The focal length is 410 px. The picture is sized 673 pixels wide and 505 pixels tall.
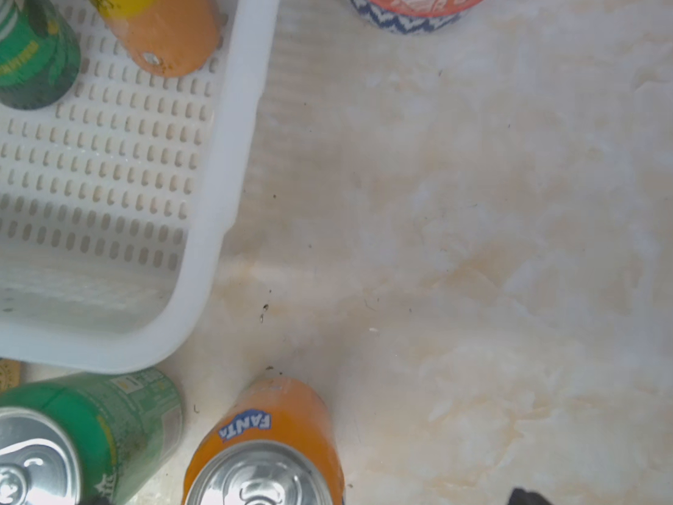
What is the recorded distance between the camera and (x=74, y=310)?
0.179 metres

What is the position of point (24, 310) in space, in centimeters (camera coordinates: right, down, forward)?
(-13.5, 2.4, 16.8)

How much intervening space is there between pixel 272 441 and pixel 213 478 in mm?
23

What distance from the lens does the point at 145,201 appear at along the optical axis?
26.0 centimetres

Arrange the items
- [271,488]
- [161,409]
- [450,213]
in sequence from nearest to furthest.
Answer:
[271,488], [161,409], [450,213]

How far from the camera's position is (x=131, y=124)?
26.8cm

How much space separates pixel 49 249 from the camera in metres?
0.250

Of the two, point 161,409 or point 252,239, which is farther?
point 252,239

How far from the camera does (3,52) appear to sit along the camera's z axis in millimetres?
211

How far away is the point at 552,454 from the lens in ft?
0.865

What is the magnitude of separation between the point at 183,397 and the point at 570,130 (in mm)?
305

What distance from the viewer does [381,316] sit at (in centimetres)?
26.5

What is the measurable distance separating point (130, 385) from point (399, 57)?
25.3 centimetres

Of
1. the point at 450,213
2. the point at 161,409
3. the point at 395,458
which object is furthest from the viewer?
the point at 450,213

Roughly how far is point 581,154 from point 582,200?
30mm

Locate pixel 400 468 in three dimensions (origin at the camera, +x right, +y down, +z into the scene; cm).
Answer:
(3.9, 12.6, 25.5)

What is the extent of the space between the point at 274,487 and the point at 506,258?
0.666ft

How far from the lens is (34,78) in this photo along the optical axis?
233 mm

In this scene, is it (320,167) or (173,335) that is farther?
(320,167)

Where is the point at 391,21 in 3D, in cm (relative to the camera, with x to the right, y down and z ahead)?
(3.2, -12.7, 24.8)

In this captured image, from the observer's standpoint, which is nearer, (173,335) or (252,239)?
(173,335)

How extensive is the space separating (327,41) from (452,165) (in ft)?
0.382

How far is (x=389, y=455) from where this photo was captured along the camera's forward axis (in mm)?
256
